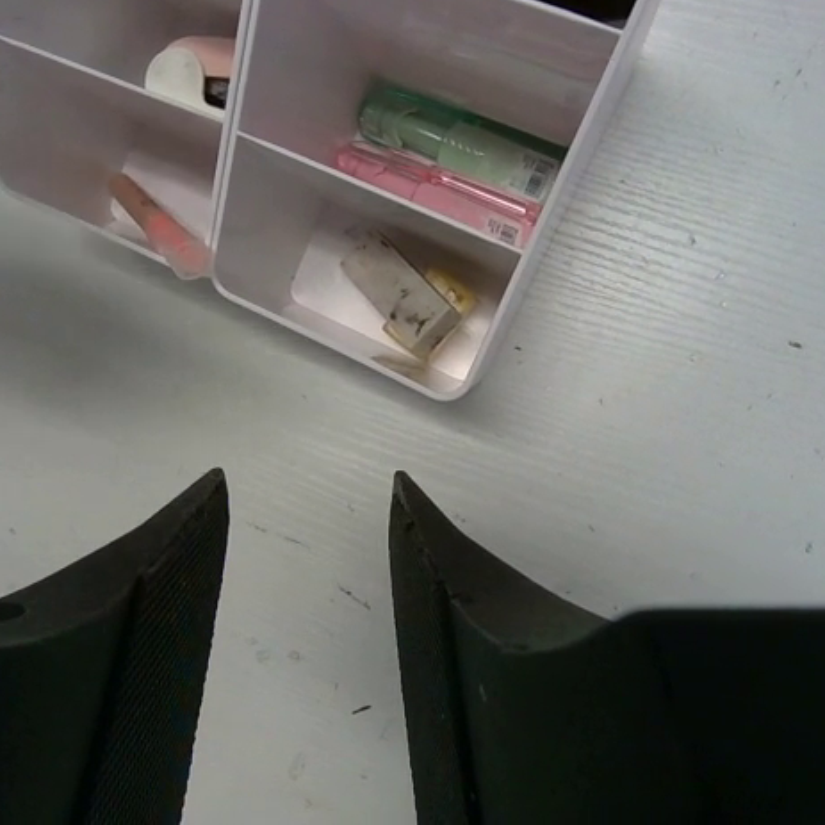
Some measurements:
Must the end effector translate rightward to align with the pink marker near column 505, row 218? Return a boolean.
true
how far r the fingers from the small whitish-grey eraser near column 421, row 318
118 millimeters
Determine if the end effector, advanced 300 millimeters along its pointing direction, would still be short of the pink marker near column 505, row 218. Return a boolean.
false
